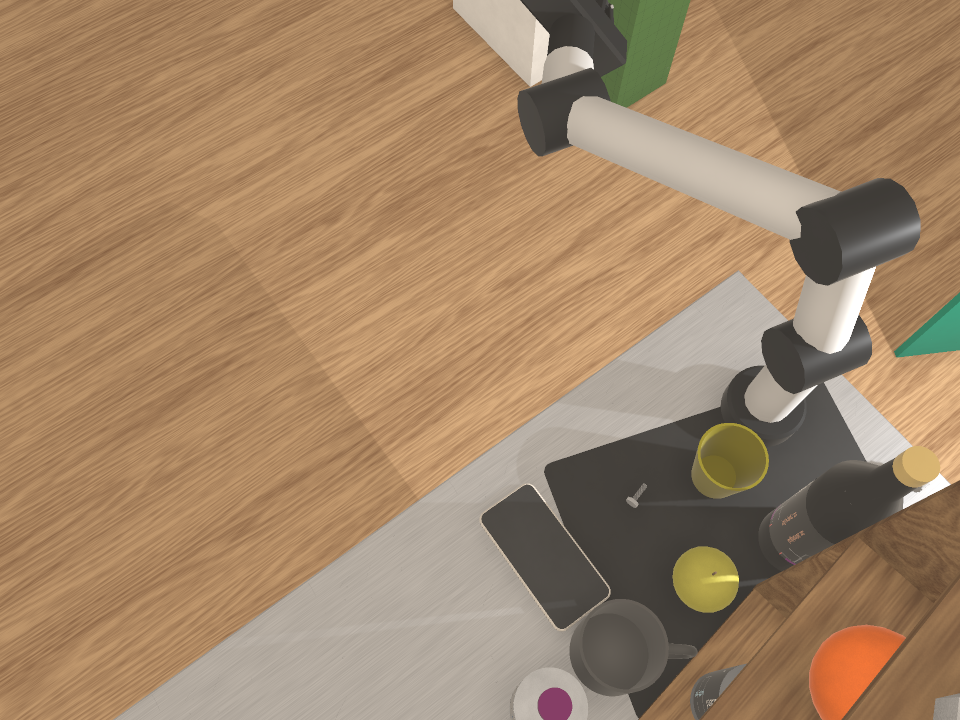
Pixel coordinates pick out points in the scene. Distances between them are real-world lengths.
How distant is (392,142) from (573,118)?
44.45 inches

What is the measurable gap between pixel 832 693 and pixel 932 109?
1.79 m

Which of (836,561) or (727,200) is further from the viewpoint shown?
(727,200)

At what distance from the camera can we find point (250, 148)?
1.90 metres

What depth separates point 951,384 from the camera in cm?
168.3

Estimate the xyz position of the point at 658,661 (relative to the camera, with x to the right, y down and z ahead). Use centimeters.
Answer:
(17.7, 30.0, 84.0)

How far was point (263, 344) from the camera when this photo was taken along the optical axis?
170.9cm

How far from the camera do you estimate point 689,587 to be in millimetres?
880

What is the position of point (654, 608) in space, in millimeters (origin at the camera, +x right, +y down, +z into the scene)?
(191, 271, 923)

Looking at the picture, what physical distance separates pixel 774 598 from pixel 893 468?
0.872 feet

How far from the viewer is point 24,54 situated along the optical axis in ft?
6.59

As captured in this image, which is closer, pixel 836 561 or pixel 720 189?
pixel 836 561

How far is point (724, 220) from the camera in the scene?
1.83 metres

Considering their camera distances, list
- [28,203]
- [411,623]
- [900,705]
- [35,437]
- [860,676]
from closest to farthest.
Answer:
1. [900,705]
2. [860,676]
3. [411,623]
4. [35,437]
5. [28,203]

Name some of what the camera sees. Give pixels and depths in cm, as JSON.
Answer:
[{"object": "mug", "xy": [622, 648], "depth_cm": 90.3}, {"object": "phone", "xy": [544, 557], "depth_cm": 93.6}]

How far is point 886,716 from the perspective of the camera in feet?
1.22

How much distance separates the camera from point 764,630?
90.7 centimetres

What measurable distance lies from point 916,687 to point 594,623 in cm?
55.8
